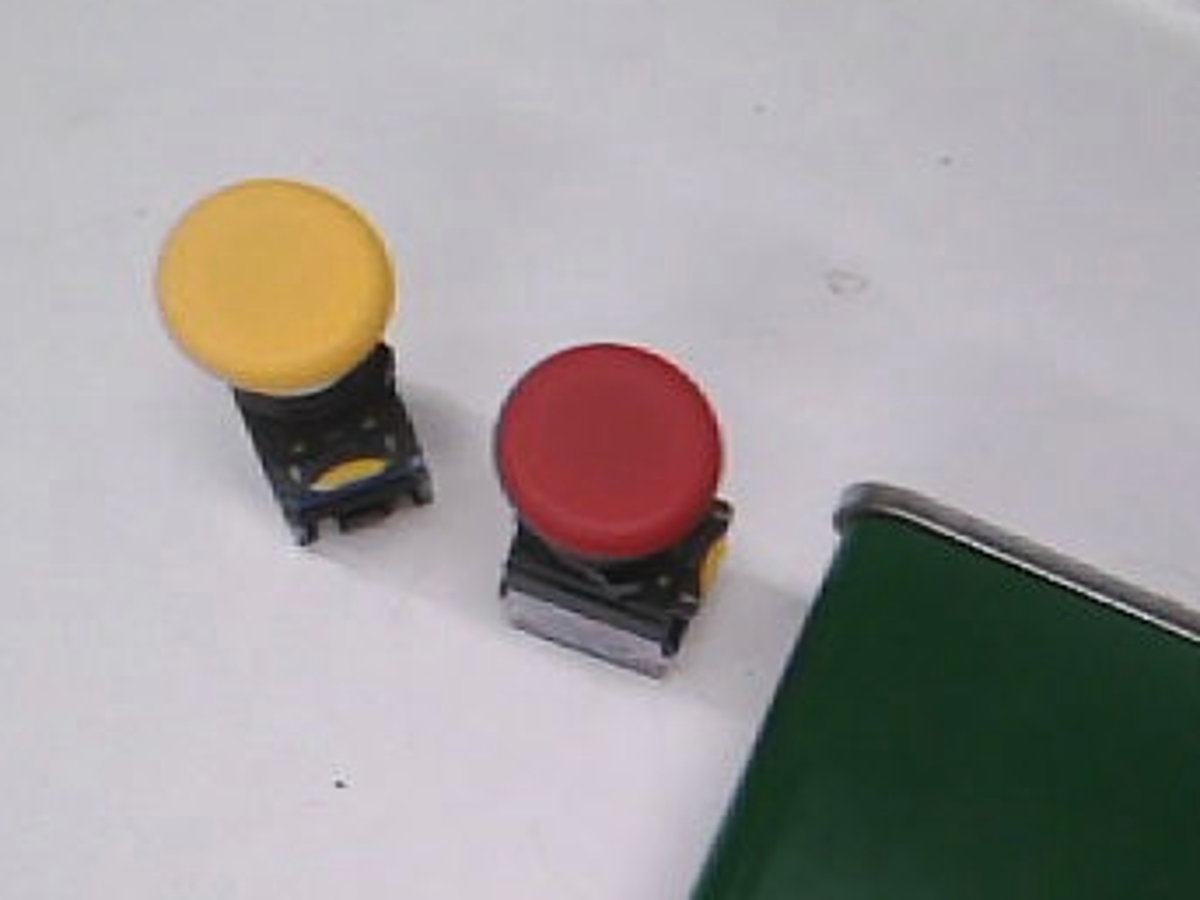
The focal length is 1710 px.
* **the yellow button at [278, 281] measured width:** 38 mm
* **the red button at [610, 446] width (real):** 37 mm
* **measured distance the red button at [610, 446] to the yellow button at [278, 281]:** 62 mm
